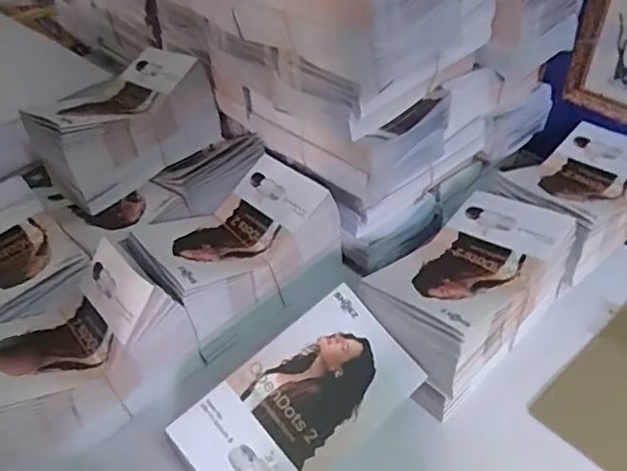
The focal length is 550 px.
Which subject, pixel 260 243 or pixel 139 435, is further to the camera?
pixel 260 243

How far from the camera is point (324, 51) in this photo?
0.450 m

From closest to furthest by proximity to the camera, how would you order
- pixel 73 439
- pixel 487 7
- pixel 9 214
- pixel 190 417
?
pixel 190 417 → pixel 73 439 → pixel 487 7 → pixel 9 214

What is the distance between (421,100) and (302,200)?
0.143 meters

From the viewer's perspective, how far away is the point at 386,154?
0.480 m

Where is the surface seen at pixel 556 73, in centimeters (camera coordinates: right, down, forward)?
(26.2, -17.5, 59.8)

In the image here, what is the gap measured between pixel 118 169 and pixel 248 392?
0.297 meters

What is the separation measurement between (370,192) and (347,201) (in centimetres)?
4.0

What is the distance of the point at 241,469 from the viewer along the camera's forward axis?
0.376 metres

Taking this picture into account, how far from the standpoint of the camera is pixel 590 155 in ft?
1.934

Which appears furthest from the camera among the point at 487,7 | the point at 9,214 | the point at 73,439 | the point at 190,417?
the point at 9,214

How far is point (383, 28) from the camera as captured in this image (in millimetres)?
396

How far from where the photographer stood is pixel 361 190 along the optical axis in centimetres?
49.7

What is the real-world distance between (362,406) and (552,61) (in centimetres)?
41.6

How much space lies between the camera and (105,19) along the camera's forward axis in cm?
80.5

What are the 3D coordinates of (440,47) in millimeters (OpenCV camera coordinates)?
(104, -155, 456)

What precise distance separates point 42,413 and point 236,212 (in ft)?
0.810

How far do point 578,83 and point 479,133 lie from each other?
0.127 m

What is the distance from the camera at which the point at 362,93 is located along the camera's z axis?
43.4cm

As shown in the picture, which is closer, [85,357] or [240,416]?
[240,416]

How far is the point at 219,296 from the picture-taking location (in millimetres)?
478

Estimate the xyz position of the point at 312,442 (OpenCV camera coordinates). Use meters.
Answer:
(-0.001, 0.148, 0.396)

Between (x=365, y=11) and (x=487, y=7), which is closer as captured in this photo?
(x=365, y=11)
